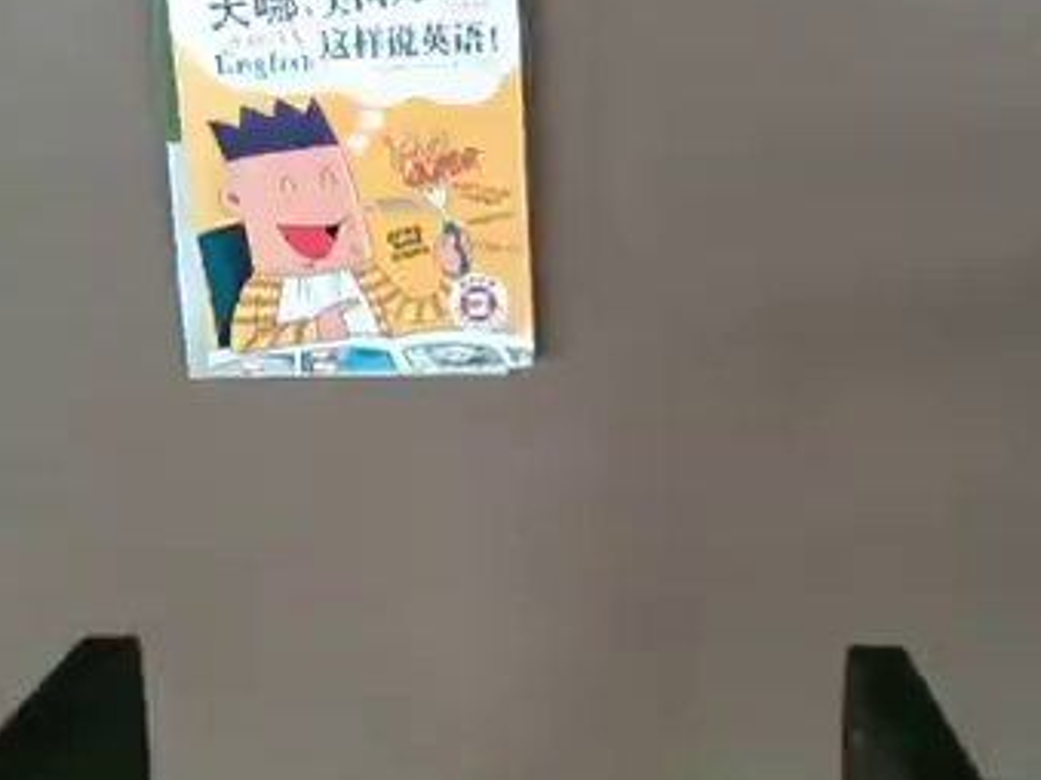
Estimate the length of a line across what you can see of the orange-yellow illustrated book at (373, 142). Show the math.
Physical size ≈ 18.1 cm
Edge pixels: (168, 153), (527, 135)
Size in the image = √((527 − 168)² + (153 − 135)²) = 359 px
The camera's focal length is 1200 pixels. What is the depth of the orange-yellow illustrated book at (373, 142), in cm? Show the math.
Depth = focal length × physical size ÷ size in the image = 1200 × 18.1 ÷ 359 = 60.5 cm
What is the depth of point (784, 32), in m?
0.610
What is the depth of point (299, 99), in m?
0.590
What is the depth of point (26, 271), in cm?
63.7
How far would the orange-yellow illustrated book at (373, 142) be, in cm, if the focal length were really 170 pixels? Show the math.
Depth = focal length × physical size ÷ size in the image = 170 × 18.1 ÷ 359 = 8.6 cm
